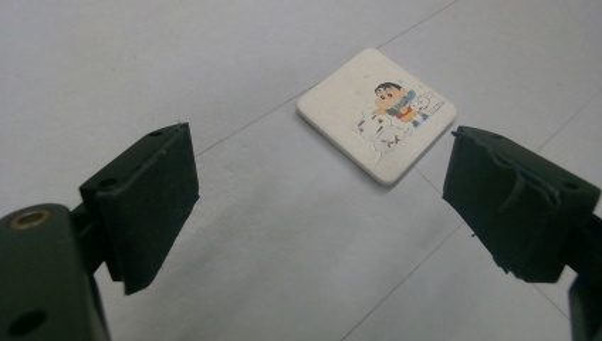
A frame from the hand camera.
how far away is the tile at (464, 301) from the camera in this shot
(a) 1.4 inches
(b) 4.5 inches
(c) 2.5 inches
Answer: (b)
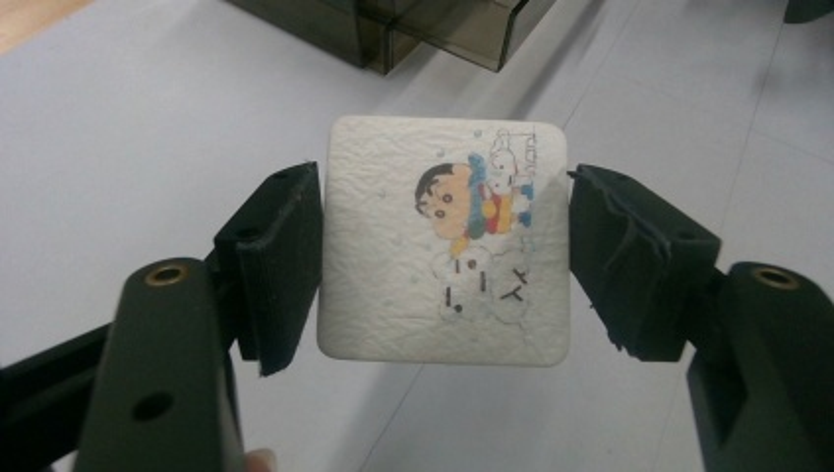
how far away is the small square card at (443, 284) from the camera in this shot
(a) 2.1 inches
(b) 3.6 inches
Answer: (b)
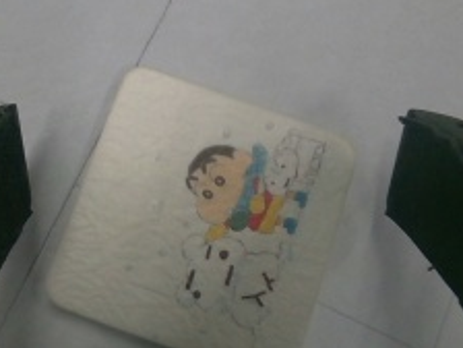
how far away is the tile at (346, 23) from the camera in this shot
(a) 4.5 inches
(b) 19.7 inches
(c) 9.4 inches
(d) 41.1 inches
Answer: (a)
